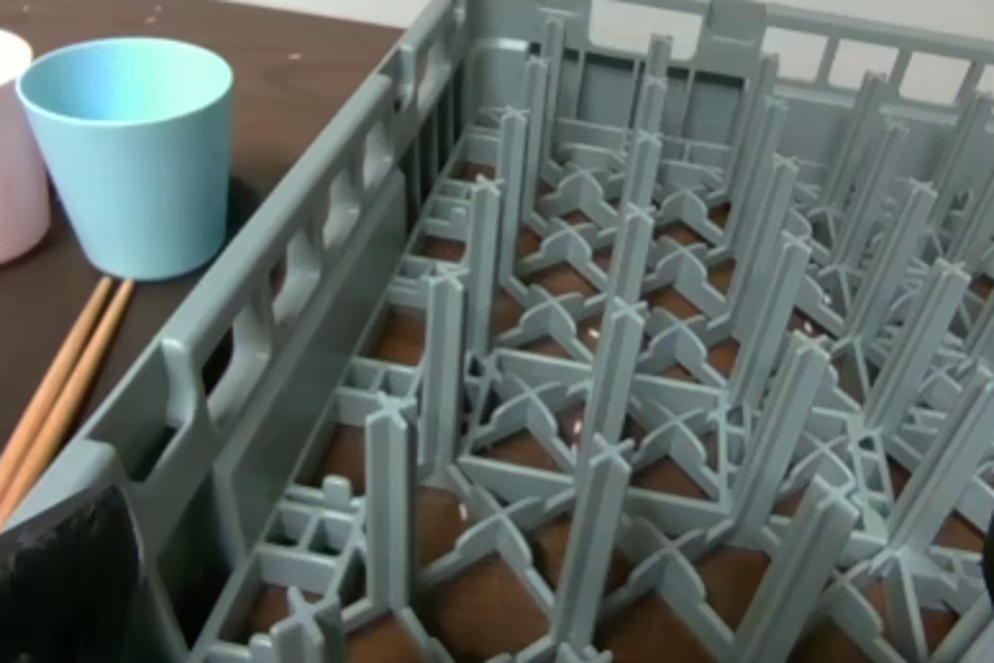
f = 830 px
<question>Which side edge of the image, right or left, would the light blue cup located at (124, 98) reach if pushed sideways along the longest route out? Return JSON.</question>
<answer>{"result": "right"}</answer>
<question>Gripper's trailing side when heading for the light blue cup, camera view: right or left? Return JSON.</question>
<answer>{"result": "right"}</answer>
